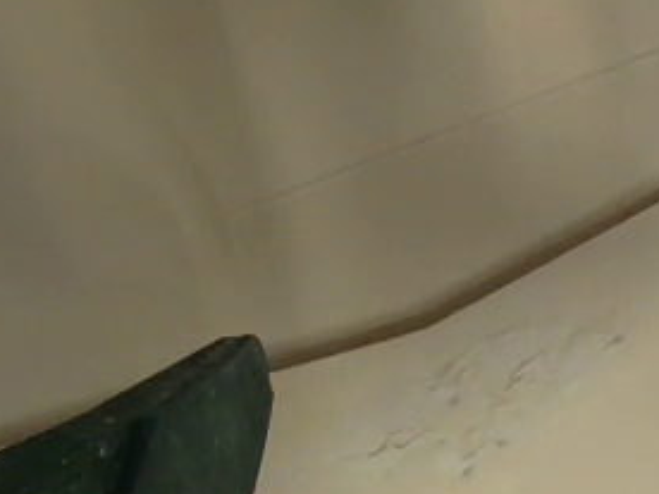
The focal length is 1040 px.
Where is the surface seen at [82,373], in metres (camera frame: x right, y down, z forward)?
(-0.037, 0.019, 0.171)

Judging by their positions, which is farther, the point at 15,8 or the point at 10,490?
the point at 15,8

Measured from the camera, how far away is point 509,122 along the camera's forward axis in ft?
0.526

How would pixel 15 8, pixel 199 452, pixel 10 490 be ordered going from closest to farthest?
pixel 10 490, pixel 199 452, pixel 15 8

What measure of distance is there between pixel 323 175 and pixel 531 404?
0.056 m

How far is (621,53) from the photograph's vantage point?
157mm

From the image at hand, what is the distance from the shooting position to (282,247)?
0.166m

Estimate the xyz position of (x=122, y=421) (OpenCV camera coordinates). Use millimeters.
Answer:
(-21, 18, 116)

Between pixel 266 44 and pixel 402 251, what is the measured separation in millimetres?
39

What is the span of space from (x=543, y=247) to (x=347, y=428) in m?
0.045

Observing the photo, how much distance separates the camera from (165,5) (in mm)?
151

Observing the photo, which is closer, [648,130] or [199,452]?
[199,452]

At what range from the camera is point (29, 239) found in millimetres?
162

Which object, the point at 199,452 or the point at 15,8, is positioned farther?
the point at 15,8

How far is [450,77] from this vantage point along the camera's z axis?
0.157 meters

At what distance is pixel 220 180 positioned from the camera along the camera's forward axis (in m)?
0.161

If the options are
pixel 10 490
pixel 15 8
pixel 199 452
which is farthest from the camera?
pixel 15 8

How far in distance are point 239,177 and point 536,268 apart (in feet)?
0.164

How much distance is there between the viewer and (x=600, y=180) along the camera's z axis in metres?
0.165

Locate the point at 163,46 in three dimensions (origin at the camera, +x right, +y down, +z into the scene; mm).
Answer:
(-22, -28, 153)

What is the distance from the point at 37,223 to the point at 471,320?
0.222ft

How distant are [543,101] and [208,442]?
2.83 inches

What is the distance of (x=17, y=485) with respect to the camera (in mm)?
100
